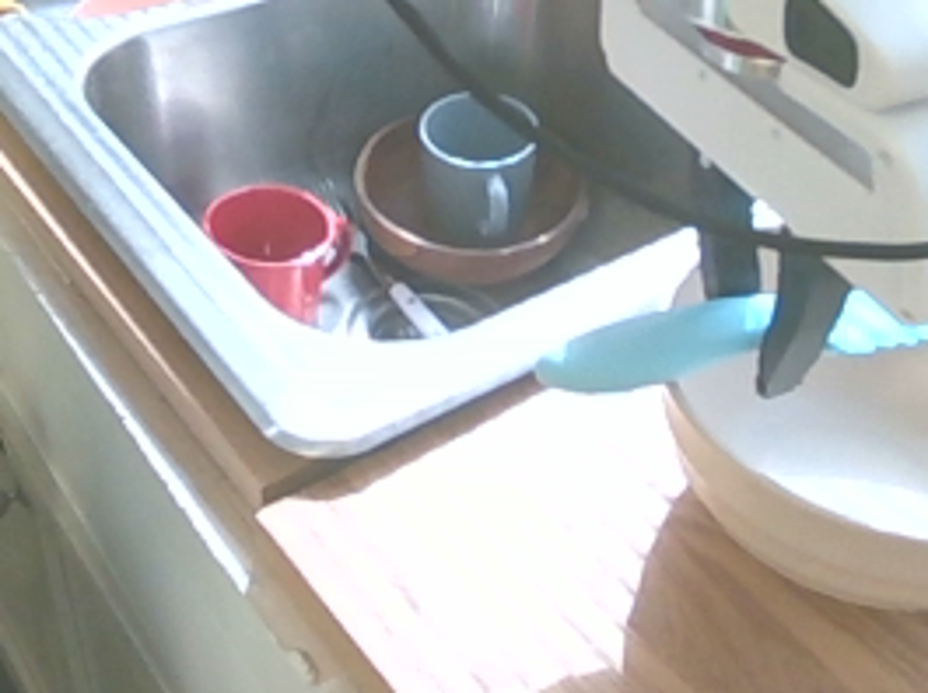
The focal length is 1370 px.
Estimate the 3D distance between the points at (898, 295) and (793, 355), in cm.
9.8
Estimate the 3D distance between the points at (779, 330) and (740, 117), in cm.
8.7
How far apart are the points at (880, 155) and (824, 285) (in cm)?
10.1
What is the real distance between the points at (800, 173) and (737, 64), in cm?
4.7
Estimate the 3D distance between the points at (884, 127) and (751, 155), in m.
0.089
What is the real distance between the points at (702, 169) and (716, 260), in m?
0.040
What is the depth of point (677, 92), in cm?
51.8
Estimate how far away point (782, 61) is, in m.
0.424
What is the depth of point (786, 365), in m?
0.514
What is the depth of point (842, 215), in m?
0.435
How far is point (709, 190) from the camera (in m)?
0.531
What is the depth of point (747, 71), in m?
0.471
